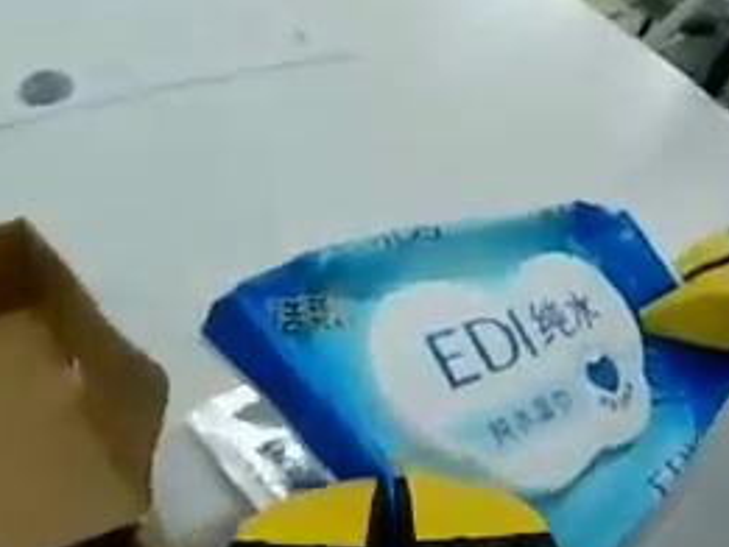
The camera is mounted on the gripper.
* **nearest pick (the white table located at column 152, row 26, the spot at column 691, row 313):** The spot at column 691, row 313.
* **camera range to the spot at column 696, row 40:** 187.6 centimetres.
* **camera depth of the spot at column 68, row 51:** 37.6 centimetres.
